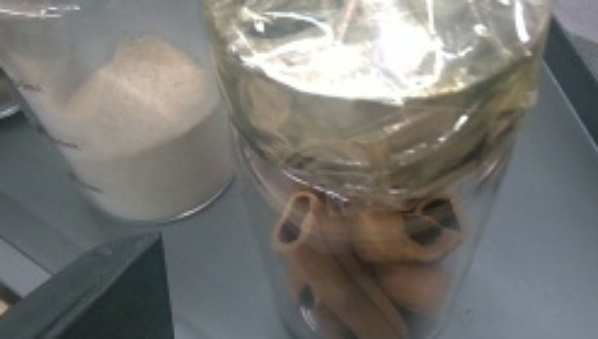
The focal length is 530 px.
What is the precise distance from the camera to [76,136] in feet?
0.482

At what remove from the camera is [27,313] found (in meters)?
0.068

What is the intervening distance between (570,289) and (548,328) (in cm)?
1.6

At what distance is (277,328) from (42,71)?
8.8 cm

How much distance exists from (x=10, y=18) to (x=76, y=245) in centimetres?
8.1

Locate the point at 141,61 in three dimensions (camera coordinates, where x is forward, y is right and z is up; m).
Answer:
(0.135, -0.037, 0.025)

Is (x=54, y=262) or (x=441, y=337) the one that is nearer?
(x=441, y=337)

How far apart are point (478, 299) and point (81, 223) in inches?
5.14

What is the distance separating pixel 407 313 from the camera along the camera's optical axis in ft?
0.404

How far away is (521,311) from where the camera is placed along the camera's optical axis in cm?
14.8

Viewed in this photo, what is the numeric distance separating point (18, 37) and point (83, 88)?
16 millimetres

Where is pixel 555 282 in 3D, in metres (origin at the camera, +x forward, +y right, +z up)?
(0.152, 0.079, -0.035)

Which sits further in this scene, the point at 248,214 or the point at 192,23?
the point at 248,214

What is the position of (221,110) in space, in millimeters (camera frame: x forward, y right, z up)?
(168, -23, 18)

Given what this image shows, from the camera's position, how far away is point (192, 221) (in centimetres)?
17.9

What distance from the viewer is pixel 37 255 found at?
0.177 m

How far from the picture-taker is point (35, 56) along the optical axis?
12.8 cm

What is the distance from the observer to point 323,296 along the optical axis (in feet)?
0.391

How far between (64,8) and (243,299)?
89 millimetres

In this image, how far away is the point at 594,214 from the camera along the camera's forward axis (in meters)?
0.166

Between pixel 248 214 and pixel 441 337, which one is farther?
pixel 248 214
